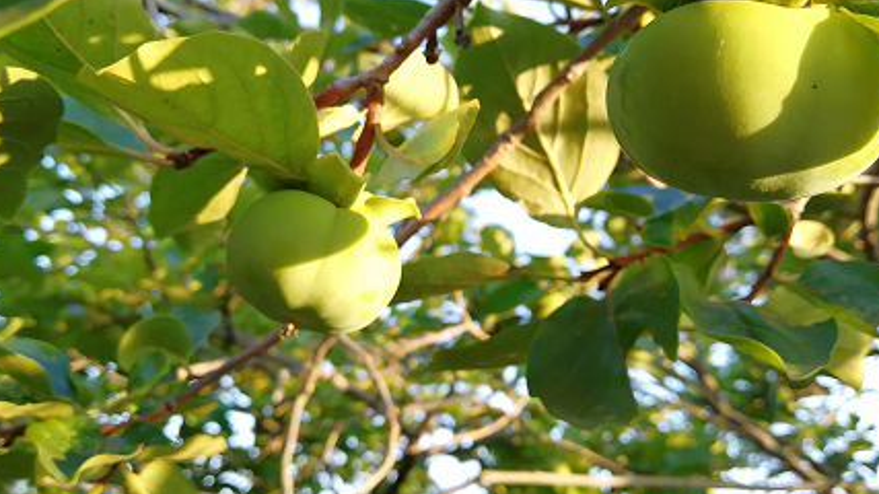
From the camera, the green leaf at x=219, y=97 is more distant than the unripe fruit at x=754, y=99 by 0.047 m.
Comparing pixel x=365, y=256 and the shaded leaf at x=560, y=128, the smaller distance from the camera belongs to pixel x=365, y=256.
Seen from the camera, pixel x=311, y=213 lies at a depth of 0.280 m.
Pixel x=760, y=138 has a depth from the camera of 0.224 m.
